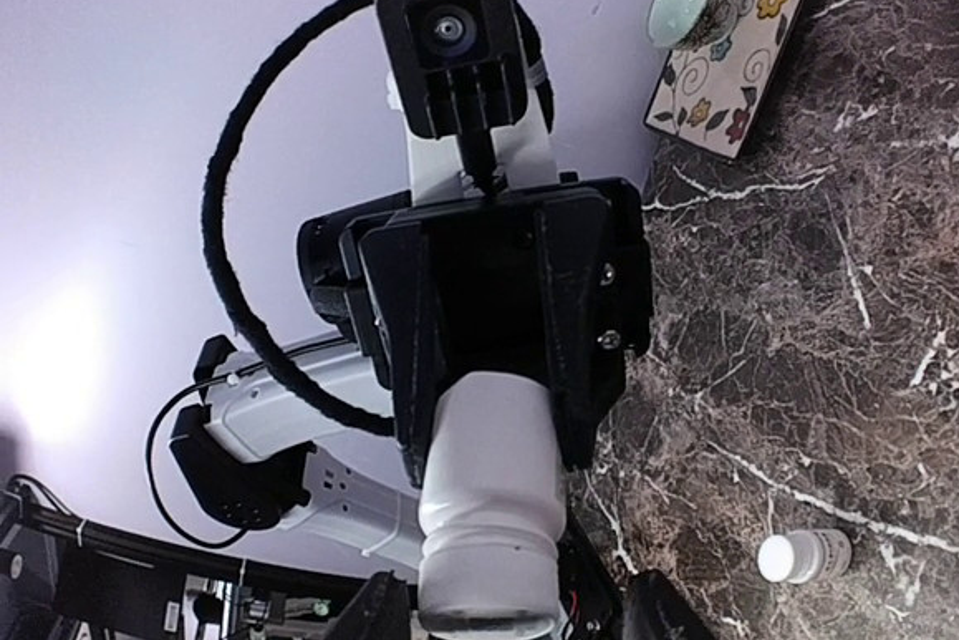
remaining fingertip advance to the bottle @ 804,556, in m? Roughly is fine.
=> 0.13m
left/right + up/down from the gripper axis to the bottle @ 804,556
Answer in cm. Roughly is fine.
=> right by 17cm and down by 16cm
